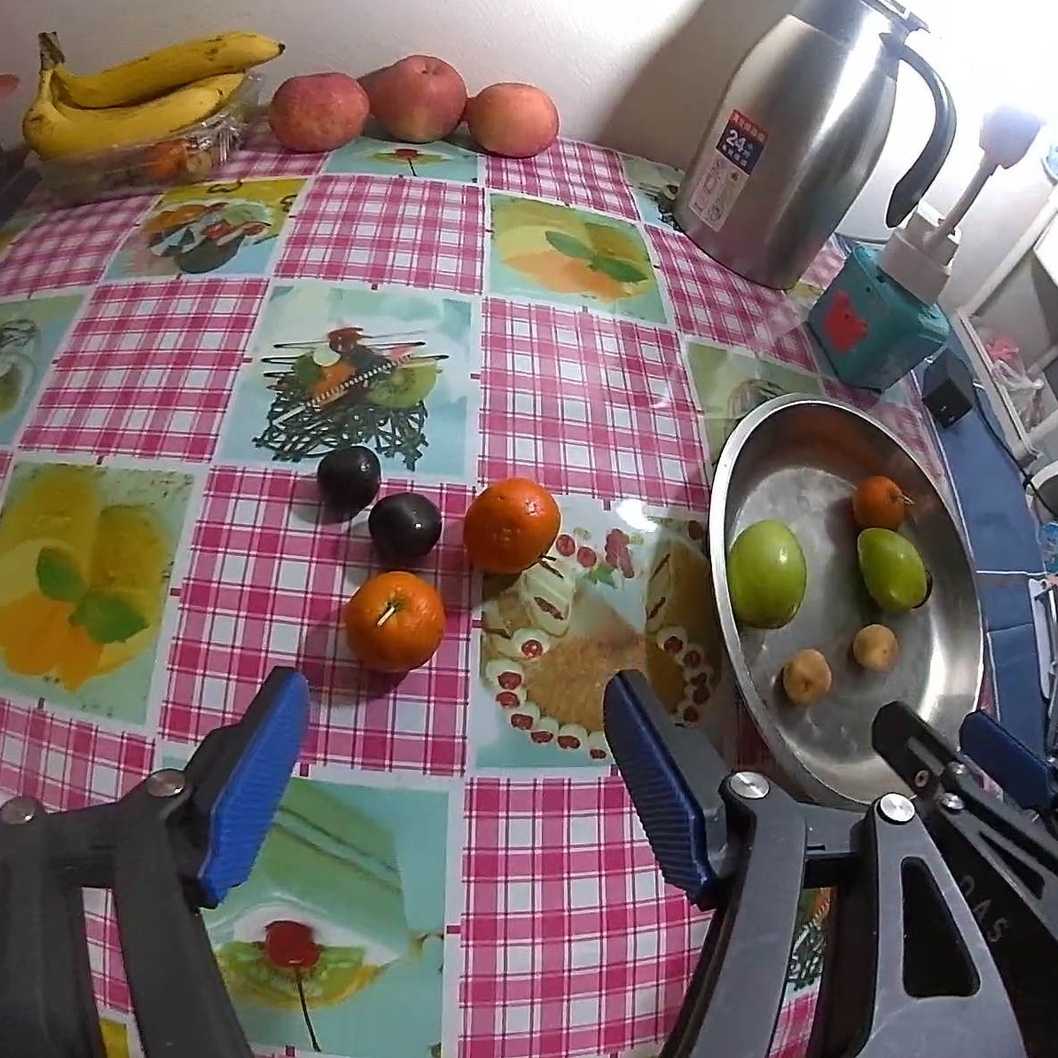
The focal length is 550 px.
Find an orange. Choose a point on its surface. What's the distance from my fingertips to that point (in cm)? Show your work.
Where the fingertips would meet: pixel (450, 673), depth ≈ 13.1 cm
Orange: pixel (513, 520), depth ≈ 19.7 cm
Forward = object depth − fingertip depth = 19.7 − 13.1 = 6.6 cm
Right of the fingertips ≈ 2.3 cm
Down from the fingertips ≈ -3.9 cm
Total distance = √(forward² + right² + down²) = √(6.6² + 2.3² + (-3.9)²) = 8.0 cm
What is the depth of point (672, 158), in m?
0.397
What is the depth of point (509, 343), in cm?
27.7
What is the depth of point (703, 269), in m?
0.335
